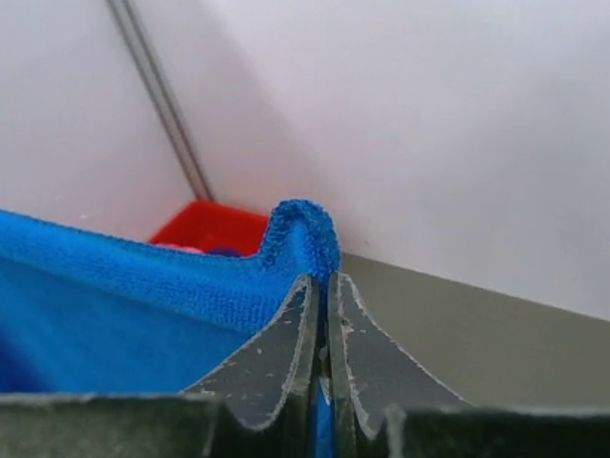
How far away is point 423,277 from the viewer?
0.939 metres

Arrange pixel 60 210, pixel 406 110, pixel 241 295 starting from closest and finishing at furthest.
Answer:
pixel 241 295, pixel 406 110, pixel 60 210

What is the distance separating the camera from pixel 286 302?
4.76 inches

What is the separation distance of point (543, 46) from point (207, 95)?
1.805 ft

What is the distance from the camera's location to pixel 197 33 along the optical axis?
87.3 cm

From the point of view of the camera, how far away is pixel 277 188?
1014mm

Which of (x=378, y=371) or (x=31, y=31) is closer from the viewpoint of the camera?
(x=378, y=371)

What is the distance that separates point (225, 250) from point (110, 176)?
0.247 metres

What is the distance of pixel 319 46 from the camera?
76.2cm

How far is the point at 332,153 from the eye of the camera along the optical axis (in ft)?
2.890

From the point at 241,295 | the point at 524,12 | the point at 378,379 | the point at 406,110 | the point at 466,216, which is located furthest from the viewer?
the point at 466,216

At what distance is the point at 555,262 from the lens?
777 mm

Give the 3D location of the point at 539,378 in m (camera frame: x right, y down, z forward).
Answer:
(0.308, 0.196, 0.753)

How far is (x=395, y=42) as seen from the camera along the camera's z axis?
0.692 m

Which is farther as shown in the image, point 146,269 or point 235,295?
point 146,269

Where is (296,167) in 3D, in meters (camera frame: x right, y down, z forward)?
(-0.012, -0.101, 0.950)

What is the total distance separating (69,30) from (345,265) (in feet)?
1.855

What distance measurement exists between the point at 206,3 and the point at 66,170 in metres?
0.334

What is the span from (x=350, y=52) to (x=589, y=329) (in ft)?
1.638

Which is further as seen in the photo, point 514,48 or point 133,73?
point 133,73

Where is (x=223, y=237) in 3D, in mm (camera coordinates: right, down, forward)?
(-151, 14, 1113)

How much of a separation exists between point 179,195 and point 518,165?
64.3cm

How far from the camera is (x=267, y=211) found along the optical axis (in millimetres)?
1081
